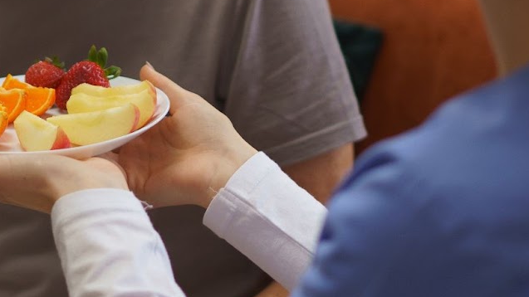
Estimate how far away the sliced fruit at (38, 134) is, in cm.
111.9
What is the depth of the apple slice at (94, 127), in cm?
109.9
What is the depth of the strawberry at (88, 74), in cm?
123.3
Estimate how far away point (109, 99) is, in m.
1.143
